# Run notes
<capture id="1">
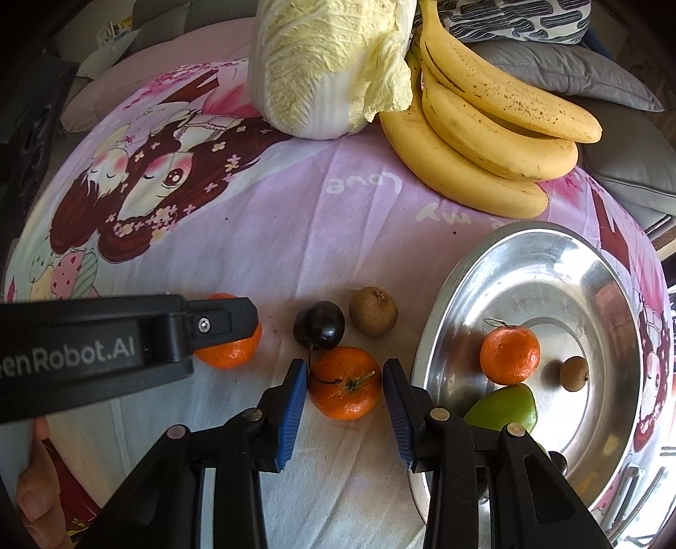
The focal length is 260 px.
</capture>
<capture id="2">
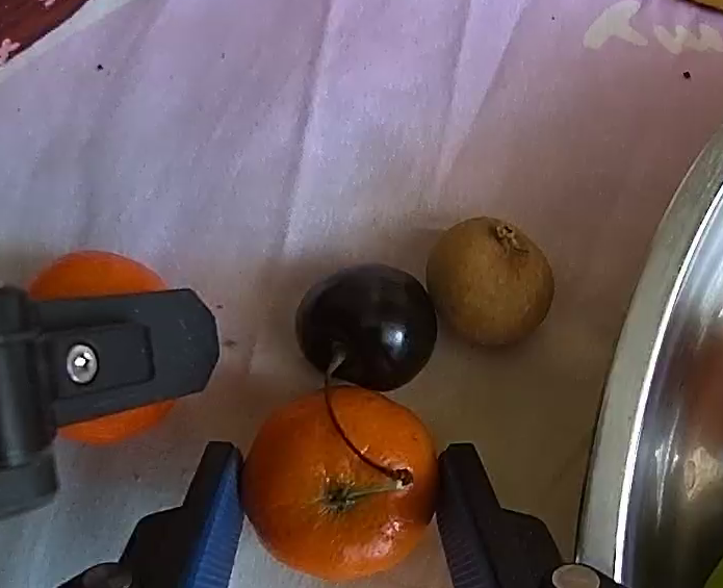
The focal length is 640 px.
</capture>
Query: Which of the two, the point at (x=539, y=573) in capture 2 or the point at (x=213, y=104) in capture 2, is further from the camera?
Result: the point at (x=213, y=104) in capture 2
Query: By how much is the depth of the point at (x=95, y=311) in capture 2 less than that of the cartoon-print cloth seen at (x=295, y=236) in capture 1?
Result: 71 mm
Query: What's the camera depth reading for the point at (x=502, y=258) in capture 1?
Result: roughly 141 mm
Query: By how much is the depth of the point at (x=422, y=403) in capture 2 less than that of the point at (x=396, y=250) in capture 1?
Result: 27 mm
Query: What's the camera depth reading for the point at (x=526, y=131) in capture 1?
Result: roughly 134 mm
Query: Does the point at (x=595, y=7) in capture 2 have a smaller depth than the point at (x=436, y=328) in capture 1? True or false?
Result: false
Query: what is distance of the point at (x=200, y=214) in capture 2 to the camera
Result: roughly 146 mm
